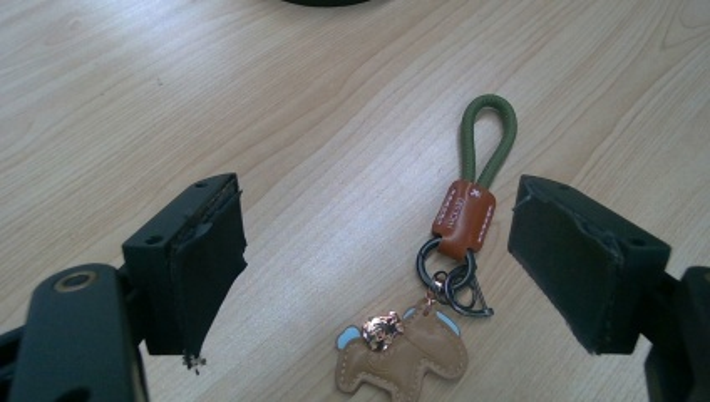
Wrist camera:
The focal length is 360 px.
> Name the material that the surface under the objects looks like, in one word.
Wood
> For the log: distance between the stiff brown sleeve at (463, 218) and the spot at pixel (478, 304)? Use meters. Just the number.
0.042
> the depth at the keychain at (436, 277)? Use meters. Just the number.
0.175
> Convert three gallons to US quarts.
Three gallons is 12 US quarts.
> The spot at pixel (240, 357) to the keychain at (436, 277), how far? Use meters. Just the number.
0.099
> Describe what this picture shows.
A keychain with a green cord loop, a brown leather sleeve, dark metal rings and a tan animal-shaped charm lies on a light wood-grain surface between two black gripper jaws.
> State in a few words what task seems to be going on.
Picking up a keychain
